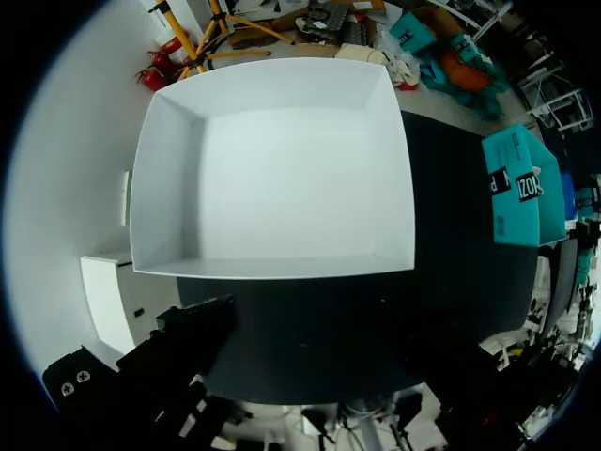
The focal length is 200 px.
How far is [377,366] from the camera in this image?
13.79 inches

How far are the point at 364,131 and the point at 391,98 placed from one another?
130 mm

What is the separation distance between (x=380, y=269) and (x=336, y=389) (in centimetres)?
34.8

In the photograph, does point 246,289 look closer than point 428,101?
Yes

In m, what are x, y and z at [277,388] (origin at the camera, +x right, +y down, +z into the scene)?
(-0.066, 0.364, 0.348)

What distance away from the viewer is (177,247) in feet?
1.06

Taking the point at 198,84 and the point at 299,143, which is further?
the point at 299,143

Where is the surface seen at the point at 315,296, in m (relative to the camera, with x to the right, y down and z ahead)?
(0.018, 0.118, 0.345)

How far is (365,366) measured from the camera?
350mm

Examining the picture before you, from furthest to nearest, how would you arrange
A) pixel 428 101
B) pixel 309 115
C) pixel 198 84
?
pixel 428 101
pixel 309 115
pixel 198 84

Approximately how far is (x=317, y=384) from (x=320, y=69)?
23.61 inches

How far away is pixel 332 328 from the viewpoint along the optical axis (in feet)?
1.14

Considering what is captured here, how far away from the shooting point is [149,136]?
8.68 inches

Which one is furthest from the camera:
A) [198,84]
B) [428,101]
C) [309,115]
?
[428,101]

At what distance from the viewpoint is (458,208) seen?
1.143ft

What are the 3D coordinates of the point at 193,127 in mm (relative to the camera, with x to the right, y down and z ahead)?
(-242, -224, 337)

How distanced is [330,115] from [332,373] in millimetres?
536

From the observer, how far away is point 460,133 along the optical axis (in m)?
0.35

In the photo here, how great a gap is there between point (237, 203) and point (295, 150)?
14.2 cm

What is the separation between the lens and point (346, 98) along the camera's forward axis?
11.86 inches

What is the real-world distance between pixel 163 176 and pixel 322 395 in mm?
572

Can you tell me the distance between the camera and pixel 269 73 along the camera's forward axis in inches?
8.97

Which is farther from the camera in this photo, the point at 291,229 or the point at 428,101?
the point at 428,101
